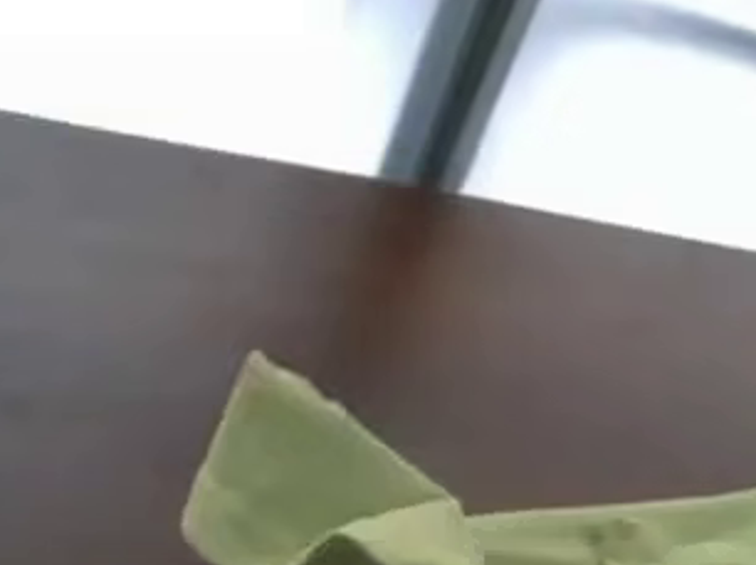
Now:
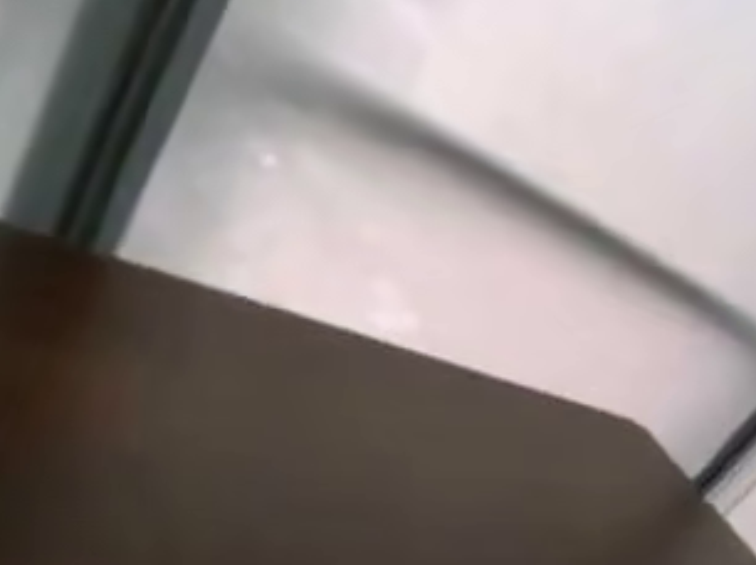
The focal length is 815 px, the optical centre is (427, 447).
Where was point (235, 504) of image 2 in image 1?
[648, 392]
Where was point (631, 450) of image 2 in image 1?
out of view
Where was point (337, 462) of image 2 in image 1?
[706, 350]
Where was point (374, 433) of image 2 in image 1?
[727, 321]
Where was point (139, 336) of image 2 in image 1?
[542, 262]
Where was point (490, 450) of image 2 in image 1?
out of view
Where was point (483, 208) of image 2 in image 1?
out of view
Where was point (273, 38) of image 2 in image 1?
out of view
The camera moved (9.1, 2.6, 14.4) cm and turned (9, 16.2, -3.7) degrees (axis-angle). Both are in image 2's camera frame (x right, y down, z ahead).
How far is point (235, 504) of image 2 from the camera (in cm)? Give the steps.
Match in image 1: (648, 392)
Lens distortion: small
With the camera's turn undone = (648, 392) rotated by (-9, -16.2, 3.7) degrees = (411, 527)
Disparity in x = 411 - 235 = 176 px
Pixels from centre = 411 - 427 = -16 px
Depth = (focal length * move right - pixels from centre * move ahead) / disparity = (815 * 9.1 - (-16) * 14.4) / 176 = (7416.5 - (-230.4)) / 176 = 7646.9 / 176 = 43.4 cm
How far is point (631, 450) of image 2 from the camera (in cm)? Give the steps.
Match in image 1: out of view, so can't triangulate
Depth by eye ≈ 87.9 cm
